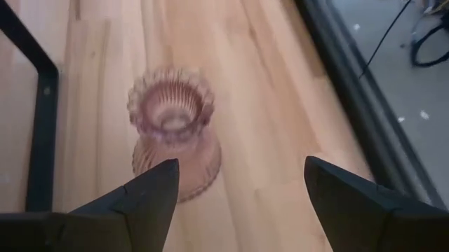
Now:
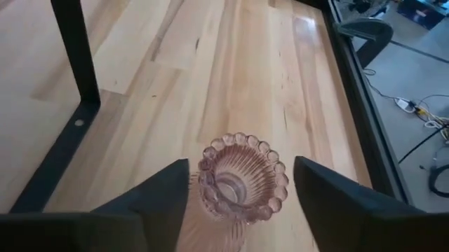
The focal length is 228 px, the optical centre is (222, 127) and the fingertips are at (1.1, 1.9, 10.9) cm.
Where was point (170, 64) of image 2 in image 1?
[96, 16]
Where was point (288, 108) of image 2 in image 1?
[229, 23]
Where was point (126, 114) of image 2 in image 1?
[72, 79]
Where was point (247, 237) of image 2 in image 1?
[217, 134]
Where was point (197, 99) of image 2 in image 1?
[135, 37]
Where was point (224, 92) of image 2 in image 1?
[160, 26]
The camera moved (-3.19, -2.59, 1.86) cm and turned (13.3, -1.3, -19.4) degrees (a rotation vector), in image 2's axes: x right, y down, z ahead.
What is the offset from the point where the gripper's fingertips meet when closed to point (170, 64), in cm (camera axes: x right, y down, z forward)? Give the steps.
Same point in image 1: (96, 16)
Lens distortion: small
Without the rotation = (96, 16) rotated by (-13.3, 1.3, 19.4) degrees = (145, 46)
Disparity in x = 145 - 170 = -25 px
Pixels from centre = 145 - 222 = -77 px
Depth = (focal length · move right - pixels from centre · move ahead) / disparity = (228 · (-3.19) - (-77) · 1.86) / (-25) = (-727.32 - (-143.22)) / (-25) = -584.1 / (-25) = 23.4 cm
Right of the camera = (x - centre x) · depth / focal length = (170 - 222) · 23.4 / 228 = -5.3 cm
Down from the camera = (y - centre y) · depth / focal length = (64 - 127) · 23.4 / 228 = -6.5 cm
From the fingertips = (right, down, depth) - fingertips = (-5.3, -6.5, 23.4) - (1.1, 1.9, 10.9) = (-6.4, -8.4, 12.5) cm
Would closing now pinch that exact spot? no
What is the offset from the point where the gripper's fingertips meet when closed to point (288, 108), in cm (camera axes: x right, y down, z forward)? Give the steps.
Same point in image 1: (229, 23)
Lens distortion: small
Without the rotation = (229, 23) rotated by (-13.3, 1.3, 19.4) degrees = (257, 89)
Disparity in x = 257 - 288 = -31 px
Pixels from centre = 257 - 222 = 35 px
Depth = (focal length · move right - pixels from centre · move ahead) / disparity = (228 · (-3.19) - 35 · 1.86) / (-31) = (-727.32 - 65.1) / (-31) = -792.42 / (-31) = 25.6 cm
Right of the camera = (x - centre x) · depth / focal length = (288 - 222) · 25.6 / 228 = 7.4 cm
Down from the camera = (y - centre y) · depth / focal length = (108 - 127) · 25.6 / 228 = -2.1 cm
From the fingertips = (right, down, depth) - fingertips = (7.4, -2.1, 25.6) - (1.1, 1.9, 10.9) = (6.3, -4.0, 14.7) cm
Would closing now pinch that exact spot? no
